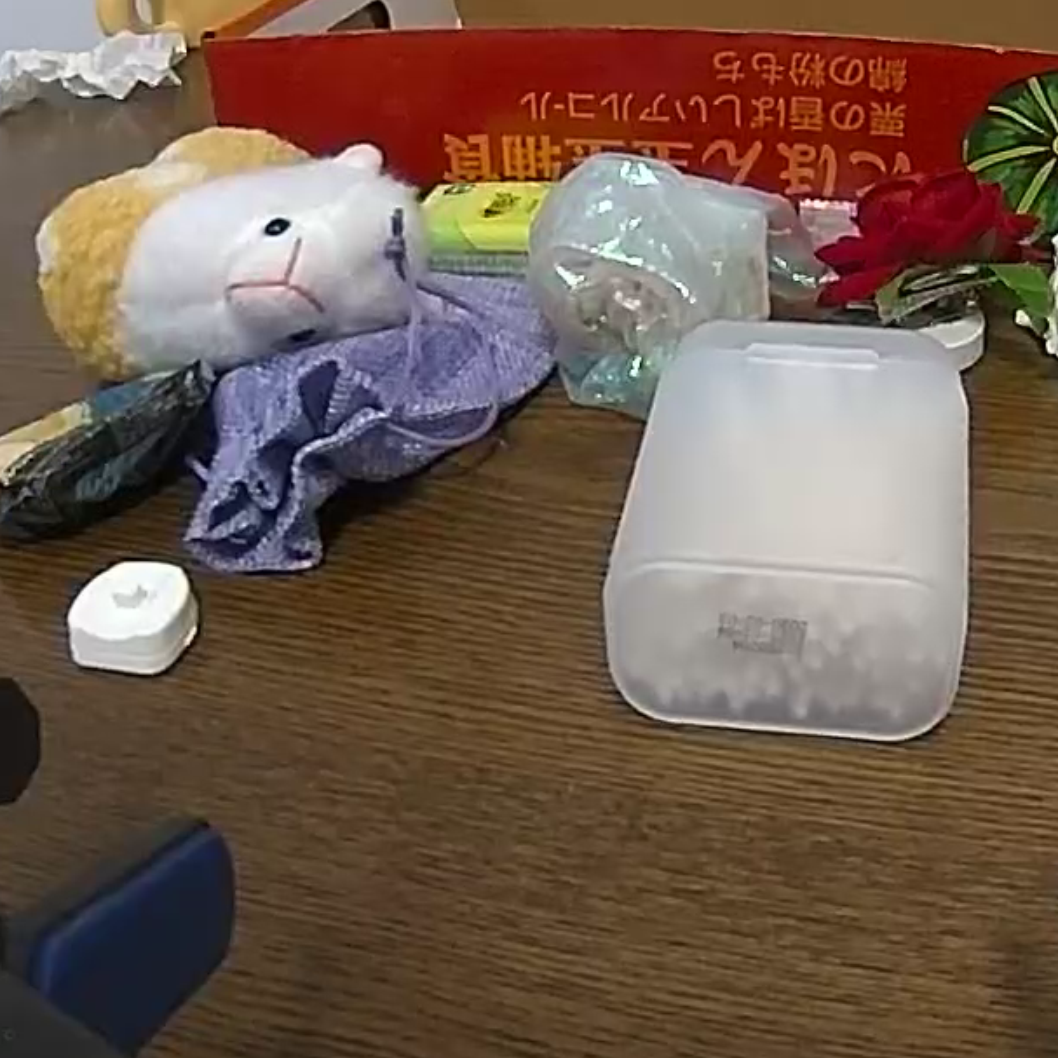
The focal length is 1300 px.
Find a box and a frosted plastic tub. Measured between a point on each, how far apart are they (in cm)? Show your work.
Box: pixel (774, 53), depth ≈ 37.4 cm
Frosted plastic tub: pixel (785, 579), depth ≈ 21.8 cm
Offset in the image plane ≈ 15.3 cm
Depth offset = 37.4 - 21.8 = 15.6 cm
Total distance = √(offset in the image plane² + depth offset²) = √(15.3² + 15.6²) = 21.9 cm
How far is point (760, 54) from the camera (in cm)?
37.5
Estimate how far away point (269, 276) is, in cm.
29.1
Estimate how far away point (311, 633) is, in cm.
26.6
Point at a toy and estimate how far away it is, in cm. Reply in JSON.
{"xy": [232, 248], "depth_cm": 30.0}
